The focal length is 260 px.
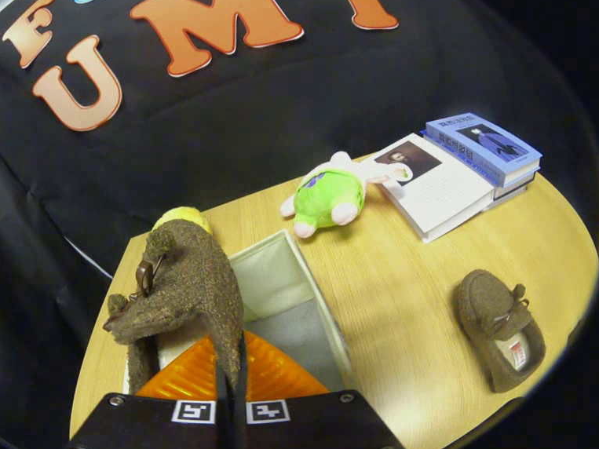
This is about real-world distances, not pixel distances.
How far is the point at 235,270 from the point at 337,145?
55.9 cm

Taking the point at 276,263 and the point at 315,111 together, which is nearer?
the point at 276,263

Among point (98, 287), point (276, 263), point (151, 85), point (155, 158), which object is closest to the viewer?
point (276, 263)

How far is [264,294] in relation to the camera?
1.020 ft

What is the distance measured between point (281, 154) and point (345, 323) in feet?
1.74

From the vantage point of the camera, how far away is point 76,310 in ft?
2.11

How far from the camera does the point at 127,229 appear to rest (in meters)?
0.77

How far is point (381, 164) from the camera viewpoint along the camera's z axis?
41.4 cm

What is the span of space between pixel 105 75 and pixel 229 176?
1.649 ft

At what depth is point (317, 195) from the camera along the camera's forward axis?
415 millimetres

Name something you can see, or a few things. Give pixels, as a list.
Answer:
- brown fuzzy shoe (186, 286)
- storage box (308, 290)

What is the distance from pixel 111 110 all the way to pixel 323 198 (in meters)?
0.62

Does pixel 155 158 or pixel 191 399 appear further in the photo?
pixel 155 158

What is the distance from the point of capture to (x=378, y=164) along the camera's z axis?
0.42m

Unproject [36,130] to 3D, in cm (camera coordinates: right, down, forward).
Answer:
(-80.7, -36.8, 43.9)

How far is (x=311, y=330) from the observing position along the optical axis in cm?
32.7

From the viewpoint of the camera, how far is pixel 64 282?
0.63 m

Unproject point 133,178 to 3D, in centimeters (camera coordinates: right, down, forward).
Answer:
(-49.3, -16.6, 65.2)
